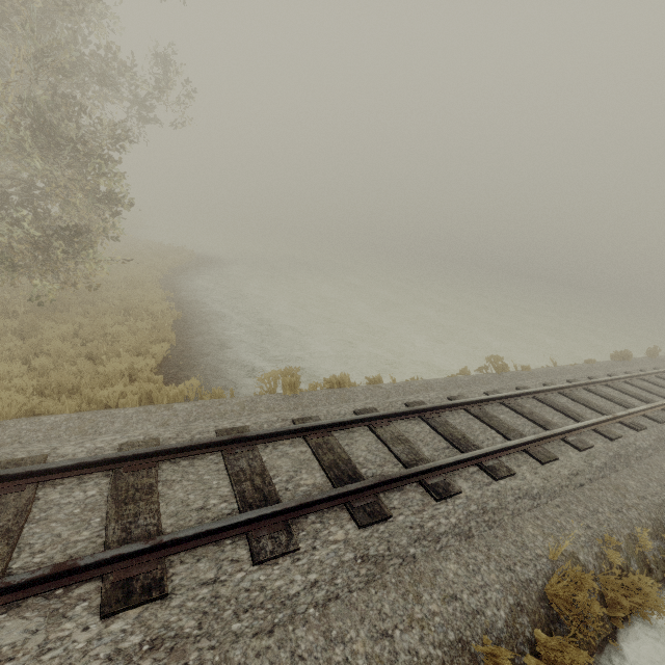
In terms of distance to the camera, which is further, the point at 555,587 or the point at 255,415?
the point at 255,415

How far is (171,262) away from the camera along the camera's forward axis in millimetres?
21078

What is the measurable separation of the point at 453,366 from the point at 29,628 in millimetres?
13688

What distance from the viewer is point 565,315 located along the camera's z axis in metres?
33.7

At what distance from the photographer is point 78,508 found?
399 centimetres

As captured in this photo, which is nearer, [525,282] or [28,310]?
[28,310]

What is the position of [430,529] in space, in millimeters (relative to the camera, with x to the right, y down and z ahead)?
(1360, 2727, 4605)

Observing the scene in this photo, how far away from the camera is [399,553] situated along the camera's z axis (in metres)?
4.22

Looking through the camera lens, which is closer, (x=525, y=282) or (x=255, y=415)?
(x=255, y=415)

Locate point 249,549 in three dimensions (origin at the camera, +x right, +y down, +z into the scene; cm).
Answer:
(-96, 251, 385)

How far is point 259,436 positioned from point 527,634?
13.9ft

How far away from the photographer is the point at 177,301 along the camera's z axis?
14.8 metres

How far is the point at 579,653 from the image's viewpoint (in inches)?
138

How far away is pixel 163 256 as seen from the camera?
2269 cm

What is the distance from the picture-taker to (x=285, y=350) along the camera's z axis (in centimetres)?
1192

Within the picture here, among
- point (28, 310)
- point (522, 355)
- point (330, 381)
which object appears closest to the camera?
point (330, 381)

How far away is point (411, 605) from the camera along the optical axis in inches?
146

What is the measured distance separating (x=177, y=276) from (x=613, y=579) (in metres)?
20.7

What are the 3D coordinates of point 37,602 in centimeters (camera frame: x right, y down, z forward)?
(-271, 248, 306)

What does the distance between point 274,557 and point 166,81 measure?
17.1 meters

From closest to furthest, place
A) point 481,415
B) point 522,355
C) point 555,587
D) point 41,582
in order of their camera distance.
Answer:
point 41,582, point 555,587, point 481,415, point 522,355

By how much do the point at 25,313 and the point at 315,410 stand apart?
934 cm
